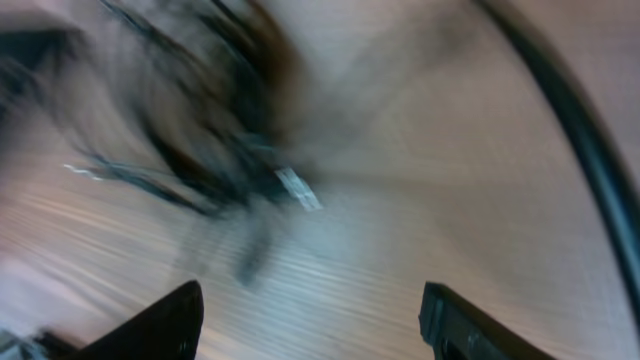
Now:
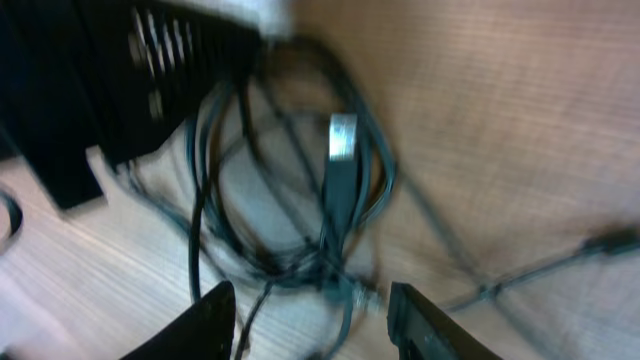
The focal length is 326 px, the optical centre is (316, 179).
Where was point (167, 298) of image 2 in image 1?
[138, 244]
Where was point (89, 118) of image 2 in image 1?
out of view
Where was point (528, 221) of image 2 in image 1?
[351, 95]
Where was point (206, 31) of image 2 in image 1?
moved
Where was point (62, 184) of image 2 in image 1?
moved
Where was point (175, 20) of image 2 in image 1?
moved
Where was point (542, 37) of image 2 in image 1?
out of view
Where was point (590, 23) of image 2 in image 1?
out of view
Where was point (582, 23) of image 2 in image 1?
out of view
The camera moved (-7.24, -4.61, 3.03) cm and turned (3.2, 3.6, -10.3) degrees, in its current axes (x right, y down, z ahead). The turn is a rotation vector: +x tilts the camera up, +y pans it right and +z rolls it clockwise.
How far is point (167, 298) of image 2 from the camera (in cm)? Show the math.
In image 1: (138, 244)
Lens distortion: small
With the camera's turn undone = (138, 244) rotated by (-3.2, -3.6, 10.3) degrees = (97, 229)
Parallax in x = 97 - 167 = -70 px
Pixels from centre = 97 - 316 = -219 px
Depth = (focal length * move right - pixels from centre * move ahead) / parallax = (326 * (-7.24) - (-219) * 3.03) / (-70) = (-2360.24 - (-663.57)) / (-70) = -1696.67 / (-70) = 24.2 cm
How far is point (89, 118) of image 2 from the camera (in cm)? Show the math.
In image 1: out of view, so can't triangulate
Depth by eye ≈ 10.4 cm
